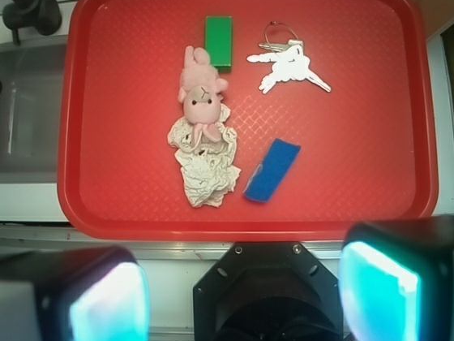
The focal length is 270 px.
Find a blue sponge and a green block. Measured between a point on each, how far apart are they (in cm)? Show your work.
Blue sponge: pixel (271, 170), depth ≈ 29.2 cm
Green block: pixel (217, 42), depth ≈ 30.5 cm
Offset across the image ≈ 15.9 cm
Depth offset = 30.5 - 29.2 = 1.3 cm
Total distance = √(offset across the image² + depth offset²) = √(15.9² + 1.3²) = 16.0 cm
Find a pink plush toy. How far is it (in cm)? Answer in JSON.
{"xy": [200, 91], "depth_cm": 28.0}
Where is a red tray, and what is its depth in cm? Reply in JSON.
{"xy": [357, 173], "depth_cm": 30.4}
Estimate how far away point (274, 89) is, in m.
0.31
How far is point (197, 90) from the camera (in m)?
0.28
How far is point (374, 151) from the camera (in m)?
0.31
